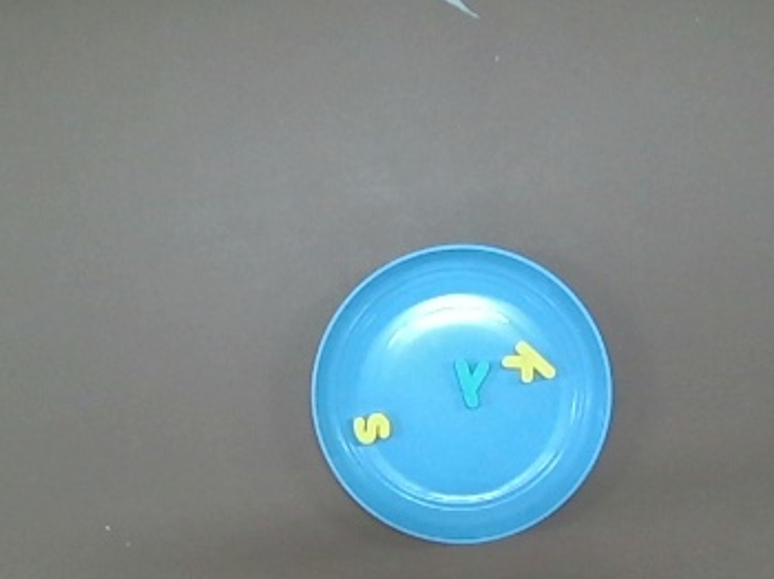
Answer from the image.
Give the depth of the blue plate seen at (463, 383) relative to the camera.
Around 57.9cm
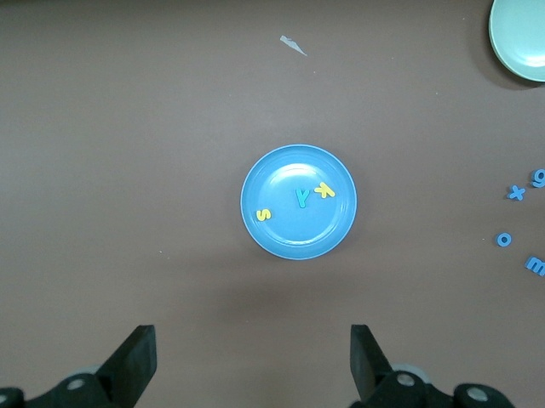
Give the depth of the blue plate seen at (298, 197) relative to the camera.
Around 57.6cm
